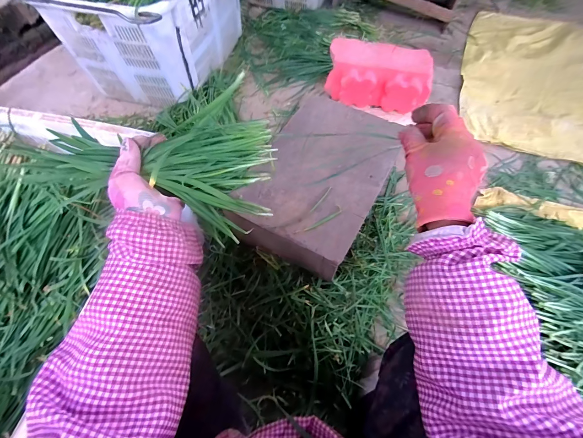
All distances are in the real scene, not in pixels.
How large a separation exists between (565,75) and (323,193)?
1.31 metres

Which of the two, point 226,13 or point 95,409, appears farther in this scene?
point 226,13

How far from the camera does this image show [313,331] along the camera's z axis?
59.6cm

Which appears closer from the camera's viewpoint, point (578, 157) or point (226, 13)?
point (578, 157)

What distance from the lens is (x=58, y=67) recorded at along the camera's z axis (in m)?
1.19

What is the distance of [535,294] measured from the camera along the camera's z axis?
0.55 metres

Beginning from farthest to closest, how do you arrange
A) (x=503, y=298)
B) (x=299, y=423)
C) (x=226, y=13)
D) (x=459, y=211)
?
(x=226, y=13)
(x=299, y=423)
(x=459, y=211)
(x=503, y=298)

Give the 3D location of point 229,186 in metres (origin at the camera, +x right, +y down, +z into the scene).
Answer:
(-0.083, -0.044, 0.361)

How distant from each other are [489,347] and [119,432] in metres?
0.33

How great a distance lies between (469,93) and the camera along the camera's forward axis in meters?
1.08

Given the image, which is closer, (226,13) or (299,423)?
(299,423)

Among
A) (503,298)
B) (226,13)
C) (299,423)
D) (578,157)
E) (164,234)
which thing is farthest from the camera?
(226,13)

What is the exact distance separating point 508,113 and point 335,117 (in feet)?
2.57

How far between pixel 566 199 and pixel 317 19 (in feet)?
4.03

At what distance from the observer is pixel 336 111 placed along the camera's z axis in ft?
2.39

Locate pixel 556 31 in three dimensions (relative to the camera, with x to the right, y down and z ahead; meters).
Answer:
(1.231, -0.870, 1.246)

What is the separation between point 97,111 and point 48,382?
3.665 feet

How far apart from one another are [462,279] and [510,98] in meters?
1.21

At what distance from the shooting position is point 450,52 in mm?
1203

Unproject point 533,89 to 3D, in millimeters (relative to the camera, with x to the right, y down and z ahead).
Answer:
(985, -527, 1091)

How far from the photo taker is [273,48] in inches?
48.06

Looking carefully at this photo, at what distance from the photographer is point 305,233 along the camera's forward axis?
21.96 inches

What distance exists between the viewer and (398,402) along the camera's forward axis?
32.5 cm
